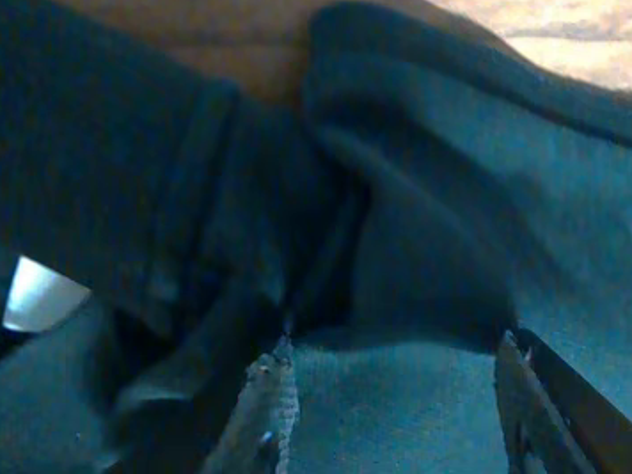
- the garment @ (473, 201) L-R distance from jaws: 1.9cm right.
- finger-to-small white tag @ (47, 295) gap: 7.6cm.
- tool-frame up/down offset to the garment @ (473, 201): 0.2cm up.
